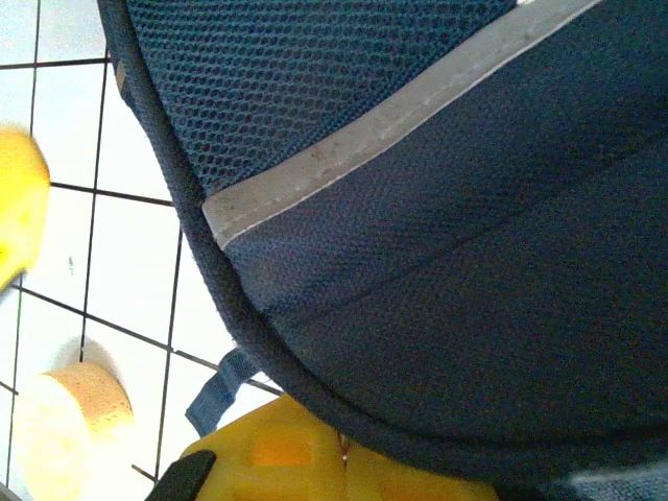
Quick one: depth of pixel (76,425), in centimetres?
28.3 centimetres

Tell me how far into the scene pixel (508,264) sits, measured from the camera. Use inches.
3.0 inches

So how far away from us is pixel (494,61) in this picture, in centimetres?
7.7 centimetres

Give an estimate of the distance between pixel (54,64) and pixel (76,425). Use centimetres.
29.3 centimetres

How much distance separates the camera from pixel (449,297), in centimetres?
7.8 centimetres

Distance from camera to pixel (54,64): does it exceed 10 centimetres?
Yep

